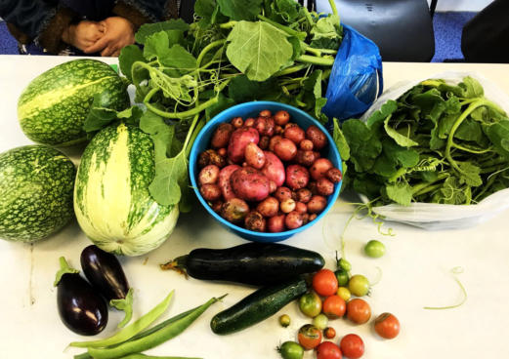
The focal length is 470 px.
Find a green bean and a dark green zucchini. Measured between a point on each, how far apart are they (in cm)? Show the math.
Green bean: at (129, 328), depth ≈ 77.0 cm
Dark green zucchini: at (249, 263), depth ≈ 79.5 cm
Gap in the image plane ≈ 21.9 cm
Depth gap = 79.5 - 77.0 = 2.5 cm
Distance = sqrt(gap in the image plane^2 + depth gap^2) = sqrt(21.9^2 + 2.5^2) = 22.0 cm
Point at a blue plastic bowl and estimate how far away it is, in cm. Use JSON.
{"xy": [254, 113], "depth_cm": 87.7}
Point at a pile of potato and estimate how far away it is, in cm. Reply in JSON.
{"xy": [267, 173], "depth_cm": 79.4}
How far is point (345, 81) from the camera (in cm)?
87.0
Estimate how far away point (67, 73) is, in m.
0.883
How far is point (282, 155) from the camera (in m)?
0.820
